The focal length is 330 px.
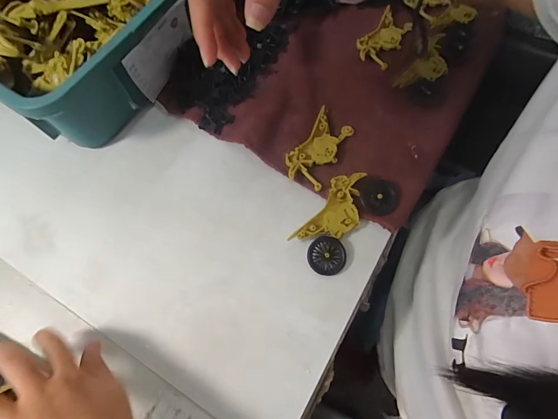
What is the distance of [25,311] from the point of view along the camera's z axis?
13.33 inches

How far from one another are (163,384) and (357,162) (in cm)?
30.1

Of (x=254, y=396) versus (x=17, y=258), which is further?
(x=17, y=258)

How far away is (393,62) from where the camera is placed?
0.424 m

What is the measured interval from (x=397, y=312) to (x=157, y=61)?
427 mm

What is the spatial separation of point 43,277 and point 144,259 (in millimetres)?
106

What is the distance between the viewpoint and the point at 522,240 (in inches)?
8.46

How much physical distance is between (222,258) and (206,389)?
0.122m

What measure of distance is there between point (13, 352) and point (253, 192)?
247mm

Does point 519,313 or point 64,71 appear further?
point 64,71

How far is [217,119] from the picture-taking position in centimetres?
40.6

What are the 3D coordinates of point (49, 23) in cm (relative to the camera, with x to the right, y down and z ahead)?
(-27.6, -22.4, 40.0)

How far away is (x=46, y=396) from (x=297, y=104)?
1.201 feet

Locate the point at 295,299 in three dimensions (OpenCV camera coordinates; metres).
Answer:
(0.017, 0.089, 0.331)

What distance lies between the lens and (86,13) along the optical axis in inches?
15.89

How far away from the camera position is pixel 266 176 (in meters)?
0.380

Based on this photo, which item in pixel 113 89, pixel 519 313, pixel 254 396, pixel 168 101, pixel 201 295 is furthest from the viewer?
pixel 168 101

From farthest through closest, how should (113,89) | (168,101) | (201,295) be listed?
(168,101)
(113,89)
(201,295)

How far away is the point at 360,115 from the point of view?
15.84 inches

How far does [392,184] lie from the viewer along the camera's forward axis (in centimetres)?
35.7

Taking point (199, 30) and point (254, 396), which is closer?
point (199, 30)

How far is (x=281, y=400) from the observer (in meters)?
0.295

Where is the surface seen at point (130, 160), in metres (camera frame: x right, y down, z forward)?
(-0.181, -0.060, 0.407)
